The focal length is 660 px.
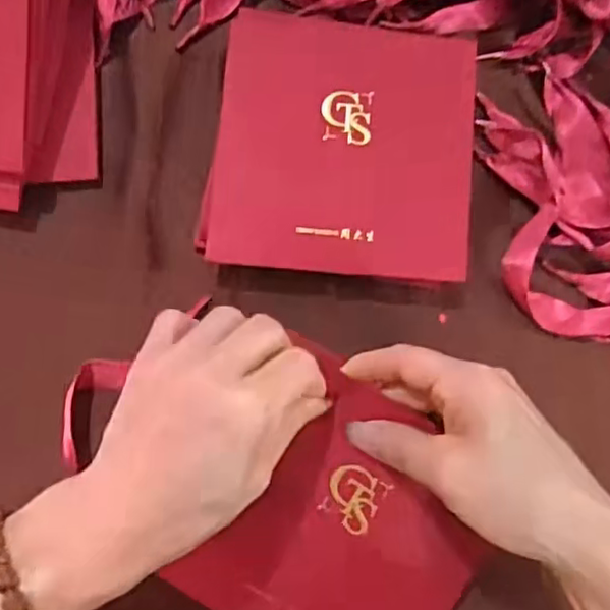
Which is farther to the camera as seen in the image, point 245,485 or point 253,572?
point 253,572

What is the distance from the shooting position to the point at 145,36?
0.401 metres

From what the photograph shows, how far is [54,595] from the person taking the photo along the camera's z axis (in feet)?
0.773

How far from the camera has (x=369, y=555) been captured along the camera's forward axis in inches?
12.74

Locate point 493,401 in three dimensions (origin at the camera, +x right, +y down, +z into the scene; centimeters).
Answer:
(7.6, 3.9, 26.7)

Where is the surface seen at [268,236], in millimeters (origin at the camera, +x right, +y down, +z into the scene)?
(-20, -36, 352)

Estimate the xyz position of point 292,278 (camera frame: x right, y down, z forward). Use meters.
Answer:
(-0.007, -0.015, 0.369)

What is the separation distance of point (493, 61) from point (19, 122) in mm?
282

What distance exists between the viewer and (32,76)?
13.50 inches

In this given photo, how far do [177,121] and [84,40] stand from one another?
70 millimetres

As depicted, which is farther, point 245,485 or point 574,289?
point 574,289

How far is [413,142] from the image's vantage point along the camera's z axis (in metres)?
0.362

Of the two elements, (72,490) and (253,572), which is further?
(253,572)

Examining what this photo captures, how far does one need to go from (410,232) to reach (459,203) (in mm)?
32

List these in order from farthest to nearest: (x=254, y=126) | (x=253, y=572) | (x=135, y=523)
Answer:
(x=254, y=126), (x=253, y=572), (x=135, y=523)

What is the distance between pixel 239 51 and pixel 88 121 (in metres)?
0.098

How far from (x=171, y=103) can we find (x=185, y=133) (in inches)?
0.90

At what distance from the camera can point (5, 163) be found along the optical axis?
346mm

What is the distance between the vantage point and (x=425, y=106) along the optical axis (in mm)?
363

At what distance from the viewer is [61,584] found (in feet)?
0.774

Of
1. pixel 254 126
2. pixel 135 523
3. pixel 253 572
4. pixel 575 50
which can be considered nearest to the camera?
pixel 135 523

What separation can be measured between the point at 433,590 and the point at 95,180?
11.14 inches

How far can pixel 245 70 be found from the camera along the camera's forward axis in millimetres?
363
